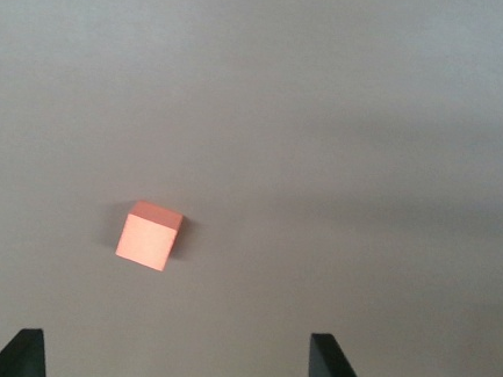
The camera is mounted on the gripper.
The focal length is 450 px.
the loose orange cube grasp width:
6.6 cm
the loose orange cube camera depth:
55.8 cm
